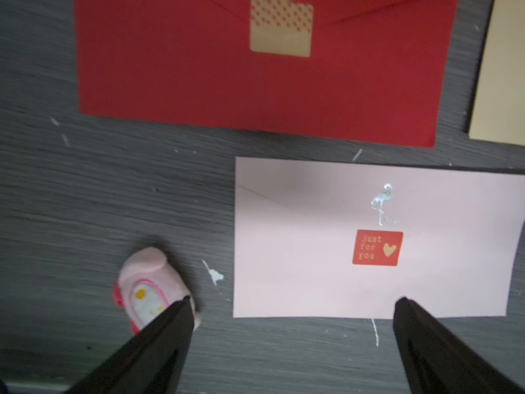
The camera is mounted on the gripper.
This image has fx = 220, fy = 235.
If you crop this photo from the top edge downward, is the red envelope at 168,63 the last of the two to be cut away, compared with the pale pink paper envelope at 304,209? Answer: no
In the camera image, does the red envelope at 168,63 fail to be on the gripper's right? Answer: yes
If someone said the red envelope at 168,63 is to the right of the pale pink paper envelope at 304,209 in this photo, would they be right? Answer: no
